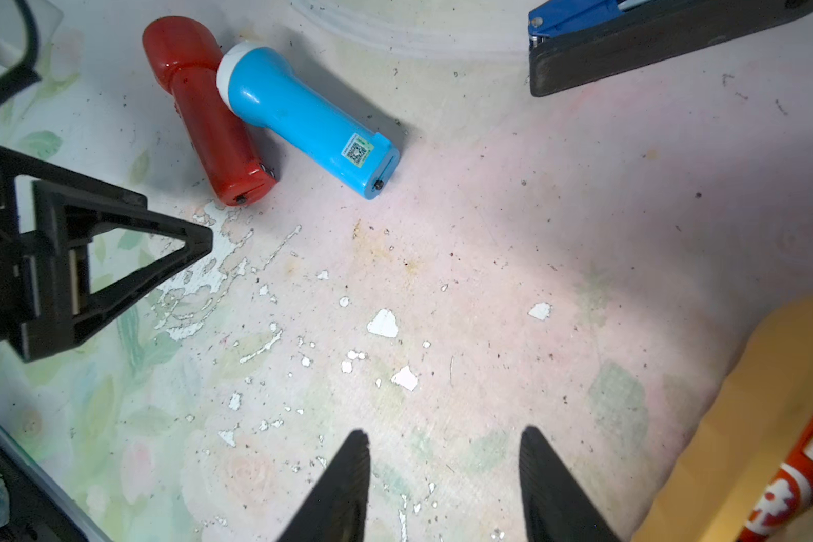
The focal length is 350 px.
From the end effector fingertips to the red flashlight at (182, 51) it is 269 mm.
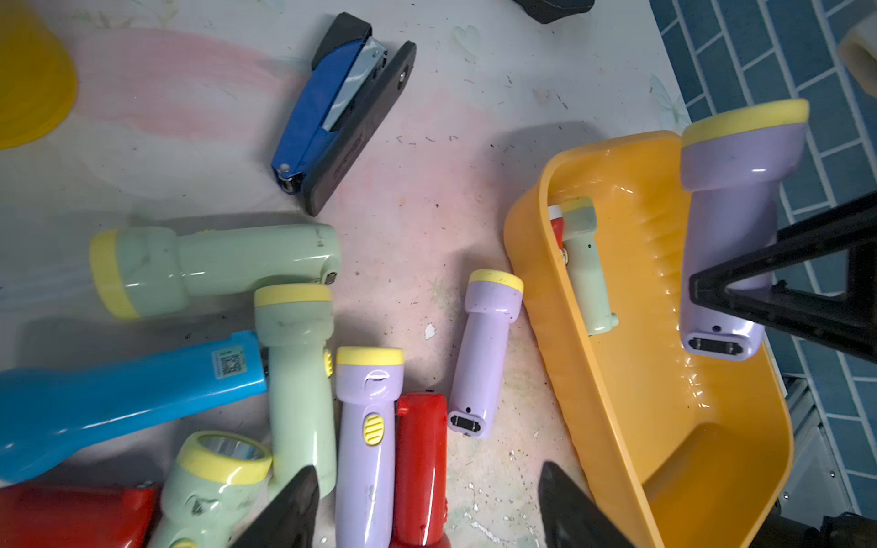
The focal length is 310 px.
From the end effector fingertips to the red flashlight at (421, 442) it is 121 mm.
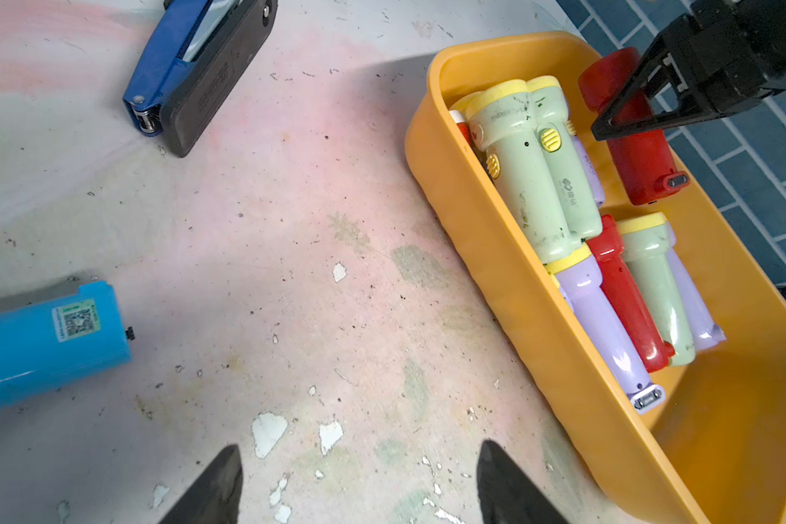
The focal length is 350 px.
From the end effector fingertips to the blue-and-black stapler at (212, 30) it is 258 mm.
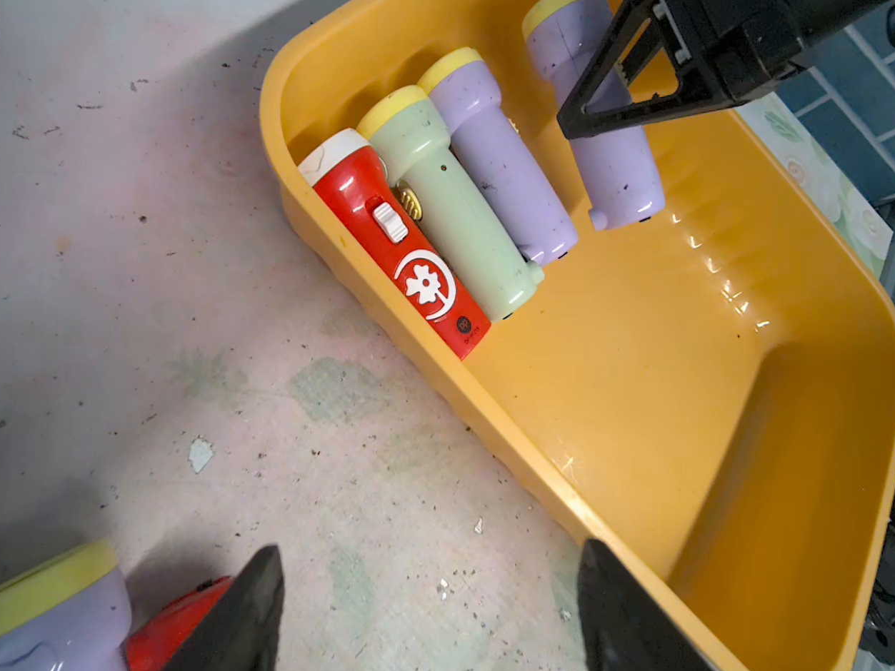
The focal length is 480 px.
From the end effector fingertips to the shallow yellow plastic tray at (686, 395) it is 274 mm.
